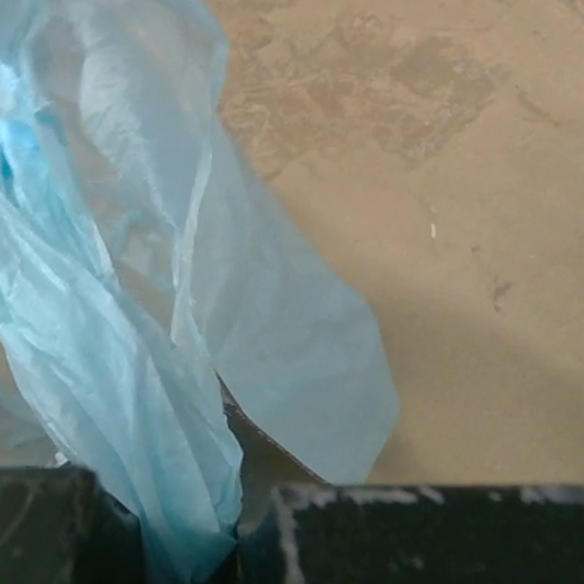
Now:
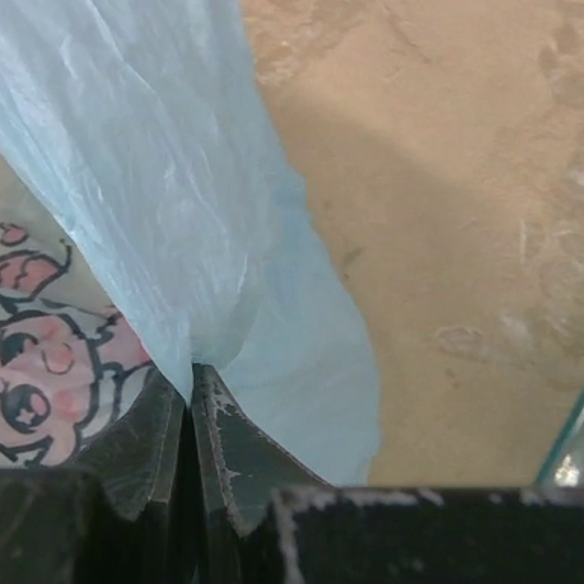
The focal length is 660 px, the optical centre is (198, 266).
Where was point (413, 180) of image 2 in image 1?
[554, 222]
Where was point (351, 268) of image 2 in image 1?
[502, 300]
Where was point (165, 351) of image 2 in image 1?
moved
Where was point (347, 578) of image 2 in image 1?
on the gripper
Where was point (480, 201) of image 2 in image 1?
out of view
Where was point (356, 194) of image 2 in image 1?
[501, 238]
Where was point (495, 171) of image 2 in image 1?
out of view
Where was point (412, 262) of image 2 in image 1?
[560, 291]
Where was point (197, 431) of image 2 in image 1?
on the gripper
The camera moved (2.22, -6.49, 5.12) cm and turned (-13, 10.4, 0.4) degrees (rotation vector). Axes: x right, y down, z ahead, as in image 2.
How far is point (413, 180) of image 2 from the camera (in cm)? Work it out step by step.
Match in image 1: (554, 222)
Lens distortion: small
Corrected for the turn = (554, 222) rotated by (13, -10.4, -0.4) degrees = (421, 74)
Parallax in y = 74 - 180 = -106 px
Pixels from centre = 74 - 266 = -192 px
Depth = (focal length × move down - pixels from centre × move ahead) / parallax = (660 × (-6.49) - (-192) × 5.12) / (-106) = (-4283.4 - (-983.04)) / (-106) = -3300.36 / (-106) = 31.1 cm
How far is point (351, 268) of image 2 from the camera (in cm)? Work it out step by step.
Match in image 1: (502, 300)
Lens distortion: small
Corrected for the turn = (502, 300) rotated by (13, -10.4, -0.4) degrees = (369, 150)
Parallax in y = 150 - 268 = -118 px
Pixels from centre = 150 - 266 = -116 px
Depth = (focal length × move down - pixels from centre × move ahead) / parallax = (660 × (-6.49) - (-116) × 5.12) / (-118) = (-4283.4 - (-593.92)) / (-118) = -3689.48 / (-118) = 31.3 cm
